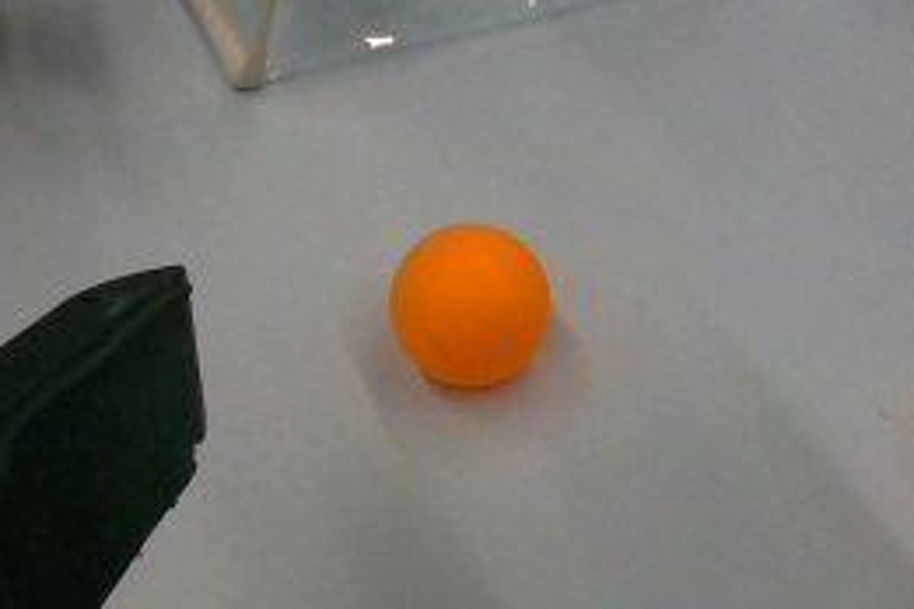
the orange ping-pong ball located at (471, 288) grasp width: 3.8 centimetres
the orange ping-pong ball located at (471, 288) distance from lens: 17.4 centimetres
